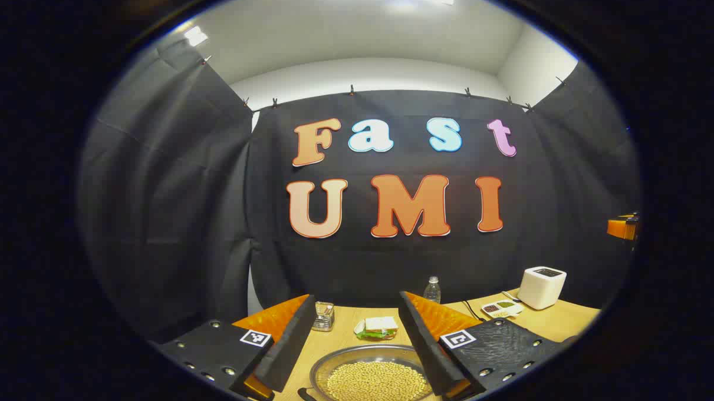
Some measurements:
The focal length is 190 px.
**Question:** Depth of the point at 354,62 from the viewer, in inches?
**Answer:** 41.9 inches

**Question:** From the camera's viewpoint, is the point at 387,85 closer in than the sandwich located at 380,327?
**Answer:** No

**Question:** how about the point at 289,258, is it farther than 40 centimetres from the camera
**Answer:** Yes

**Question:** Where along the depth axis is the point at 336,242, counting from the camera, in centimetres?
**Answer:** 84.8 centimetres

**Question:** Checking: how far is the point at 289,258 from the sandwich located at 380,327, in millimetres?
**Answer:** 609 millimetres

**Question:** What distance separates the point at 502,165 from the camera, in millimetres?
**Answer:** 720 millimetres

